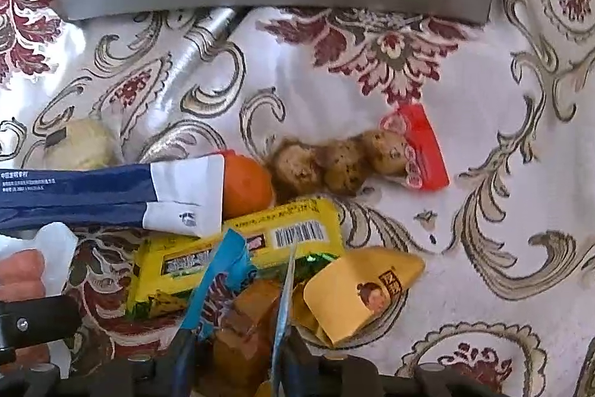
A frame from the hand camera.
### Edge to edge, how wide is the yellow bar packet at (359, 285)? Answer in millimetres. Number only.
30

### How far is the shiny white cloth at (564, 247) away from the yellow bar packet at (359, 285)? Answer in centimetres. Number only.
10.9

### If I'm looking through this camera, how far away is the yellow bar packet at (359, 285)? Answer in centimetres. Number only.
18.3

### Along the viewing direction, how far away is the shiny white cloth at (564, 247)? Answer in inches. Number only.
6.8

